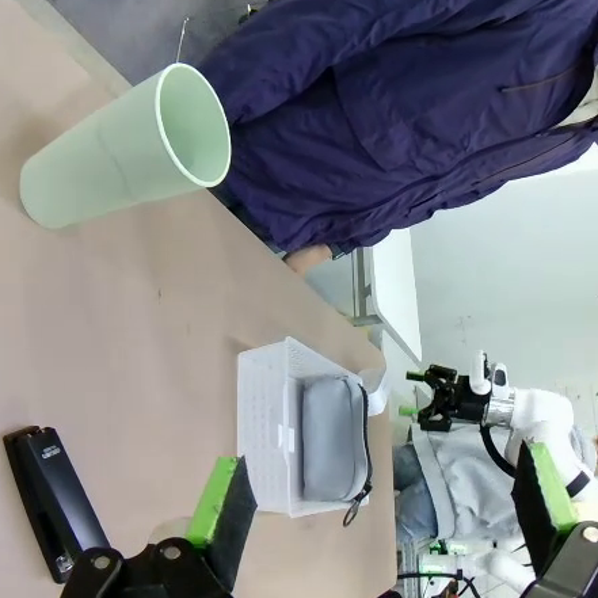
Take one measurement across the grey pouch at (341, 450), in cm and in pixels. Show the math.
Physical span: about 9.7 cm
Edges: (303, 452), (368, 450)
Span in the image = sqrt((368 - 303)^2 + (452 - 450)^2) = 65 px
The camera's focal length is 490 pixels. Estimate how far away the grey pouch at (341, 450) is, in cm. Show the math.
Depth = focal length * physical span / span in the image = 490 * 9.7 / 65 = 73.1 cm
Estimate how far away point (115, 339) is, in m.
0.412
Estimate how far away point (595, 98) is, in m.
0.571
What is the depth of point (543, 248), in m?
2.982
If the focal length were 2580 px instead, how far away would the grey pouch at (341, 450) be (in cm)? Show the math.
Depth = focal length * physical span / span in the image = 2580 * 9.7 / 65 = 385.0 cm
